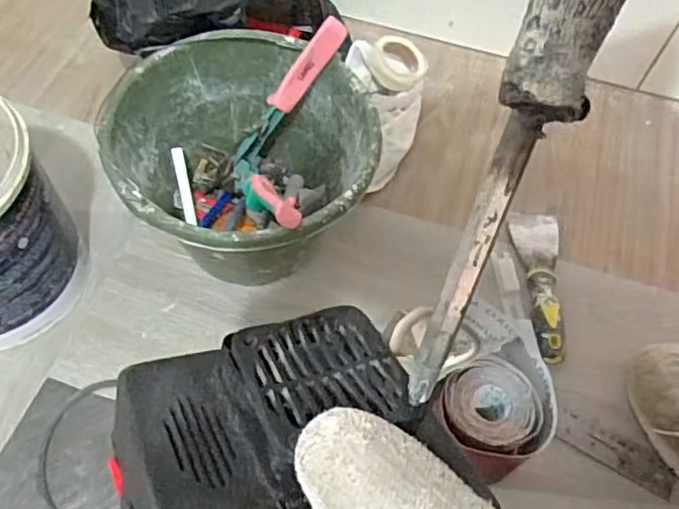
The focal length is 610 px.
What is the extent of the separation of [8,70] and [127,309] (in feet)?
1.391

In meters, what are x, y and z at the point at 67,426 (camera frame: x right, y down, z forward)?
(-0.262, 0.166, 0.589)

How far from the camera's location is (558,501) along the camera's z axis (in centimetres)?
58.0

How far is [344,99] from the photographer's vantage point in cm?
62.6

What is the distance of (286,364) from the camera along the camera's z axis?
0.150m

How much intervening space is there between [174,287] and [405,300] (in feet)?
0.831

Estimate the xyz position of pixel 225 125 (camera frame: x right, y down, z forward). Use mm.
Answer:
(-132, -149, 708)

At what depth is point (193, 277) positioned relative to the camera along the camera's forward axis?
68.2 centimetres

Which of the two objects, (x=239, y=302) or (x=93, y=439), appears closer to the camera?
(x=93, y=439)

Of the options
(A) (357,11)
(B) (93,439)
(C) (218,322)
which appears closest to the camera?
(B) (93,439)

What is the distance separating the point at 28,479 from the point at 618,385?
23.23 inches

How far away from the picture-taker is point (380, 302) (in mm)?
670

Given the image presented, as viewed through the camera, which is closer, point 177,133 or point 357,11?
point 177,133

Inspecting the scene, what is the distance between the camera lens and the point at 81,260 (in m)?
0.658

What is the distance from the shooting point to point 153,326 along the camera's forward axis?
2.122 feet

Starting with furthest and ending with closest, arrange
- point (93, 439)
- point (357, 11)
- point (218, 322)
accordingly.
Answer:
point (357, 11) > point (218, 322) > point (93, 439)

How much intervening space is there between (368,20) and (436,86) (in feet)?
0.529

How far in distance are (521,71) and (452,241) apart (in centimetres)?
61.3

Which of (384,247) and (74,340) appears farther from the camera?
(384,247)

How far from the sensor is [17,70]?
839mm

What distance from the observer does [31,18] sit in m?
0.900

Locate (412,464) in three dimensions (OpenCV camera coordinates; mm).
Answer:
(14, 42, 122)

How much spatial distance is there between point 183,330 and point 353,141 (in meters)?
0.264
